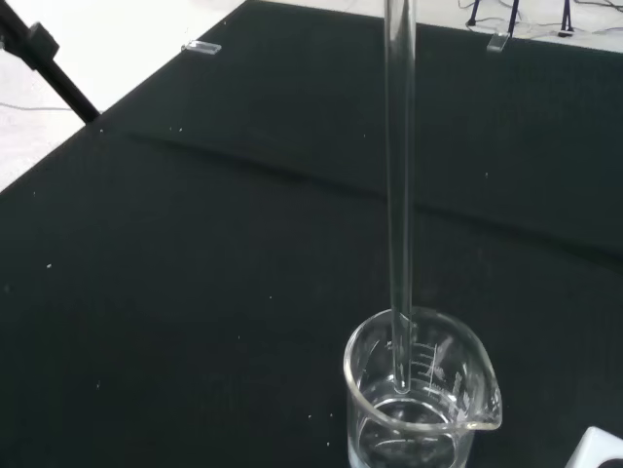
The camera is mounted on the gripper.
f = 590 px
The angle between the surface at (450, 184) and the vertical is 90 deg.
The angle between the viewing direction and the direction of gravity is 46 deg.
